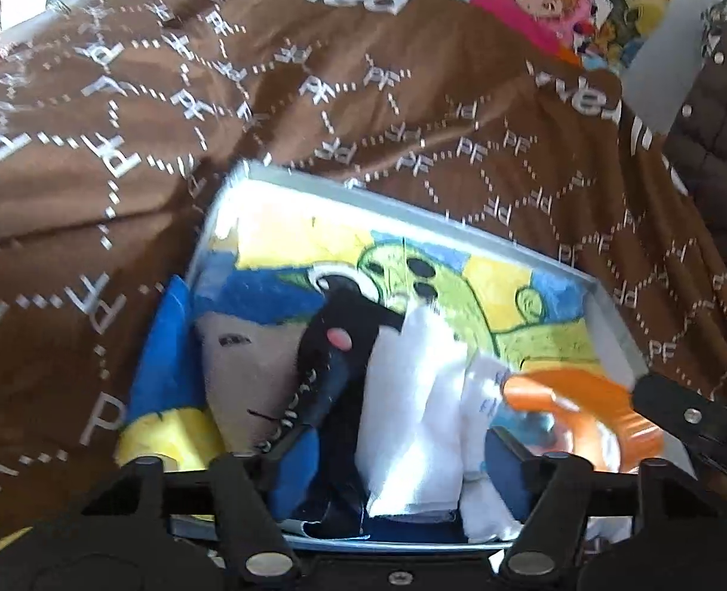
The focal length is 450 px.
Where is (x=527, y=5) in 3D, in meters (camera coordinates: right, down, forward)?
(0.342, -0.652, 0.786)

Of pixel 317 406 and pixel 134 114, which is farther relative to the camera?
pixel 134 114

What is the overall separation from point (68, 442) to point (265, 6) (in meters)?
0.503

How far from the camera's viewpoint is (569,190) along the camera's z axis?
1.536ft

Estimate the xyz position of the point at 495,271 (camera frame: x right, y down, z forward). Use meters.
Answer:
(0.114, -0.022, 0.377)

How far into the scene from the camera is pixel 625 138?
0.503m

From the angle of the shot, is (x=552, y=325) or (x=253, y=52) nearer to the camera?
(x=552, y=325)

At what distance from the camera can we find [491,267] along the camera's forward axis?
378 mm

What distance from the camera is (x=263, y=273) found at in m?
0.284

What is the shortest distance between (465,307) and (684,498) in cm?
27.3

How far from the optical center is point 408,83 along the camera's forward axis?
442 mm

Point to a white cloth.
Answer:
(414, 431)

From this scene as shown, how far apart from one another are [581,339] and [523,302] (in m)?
0.069

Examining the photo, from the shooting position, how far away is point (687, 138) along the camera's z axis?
621 mm

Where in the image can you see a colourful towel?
(456,287)

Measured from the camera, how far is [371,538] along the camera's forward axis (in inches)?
6.12

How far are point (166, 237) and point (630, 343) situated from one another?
37.5cm

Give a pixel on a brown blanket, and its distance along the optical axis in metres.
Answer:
(98, 168), 0.216 metres

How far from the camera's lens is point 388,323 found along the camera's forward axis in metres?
0.204

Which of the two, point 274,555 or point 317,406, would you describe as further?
point 317,406

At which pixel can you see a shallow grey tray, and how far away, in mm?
(614, 323), 369 mm
